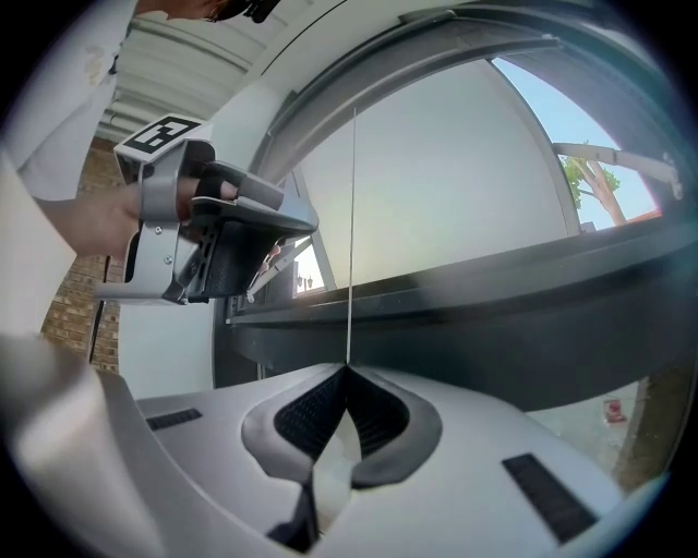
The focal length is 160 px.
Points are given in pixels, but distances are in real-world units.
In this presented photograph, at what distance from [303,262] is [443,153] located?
0.57 meters

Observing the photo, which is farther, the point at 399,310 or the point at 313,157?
the point at 313,157

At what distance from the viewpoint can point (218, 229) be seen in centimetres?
12.5

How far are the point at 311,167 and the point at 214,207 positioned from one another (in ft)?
2.13

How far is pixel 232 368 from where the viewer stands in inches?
13.94

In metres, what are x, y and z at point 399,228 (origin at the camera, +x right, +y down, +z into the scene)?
(0.151, -0.154, 0.467)

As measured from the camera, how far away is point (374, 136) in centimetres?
44.0

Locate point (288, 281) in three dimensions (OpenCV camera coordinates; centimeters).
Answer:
(-20.6, 0.5, 54.7)

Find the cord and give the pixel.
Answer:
(352, 240)

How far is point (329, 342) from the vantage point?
0.16 meters

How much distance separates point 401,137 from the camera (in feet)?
1.30

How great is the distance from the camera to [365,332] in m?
0.14

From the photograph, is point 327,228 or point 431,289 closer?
point 431,289

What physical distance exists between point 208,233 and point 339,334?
0.516 feet

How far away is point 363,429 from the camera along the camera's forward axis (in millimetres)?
80

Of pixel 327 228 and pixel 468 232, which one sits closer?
pixel 468 232

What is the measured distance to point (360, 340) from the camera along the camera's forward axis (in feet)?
0.46

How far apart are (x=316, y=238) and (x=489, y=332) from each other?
2.023ft
